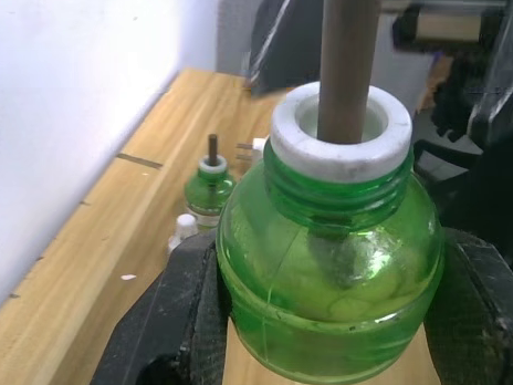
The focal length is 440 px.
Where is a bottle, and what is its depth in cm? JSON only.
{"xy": [332, 236], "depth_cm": 6.9}
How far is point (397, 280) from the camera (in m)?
0.072
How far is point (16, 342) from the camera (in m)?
0.248
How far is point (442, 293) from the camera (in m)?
0.081
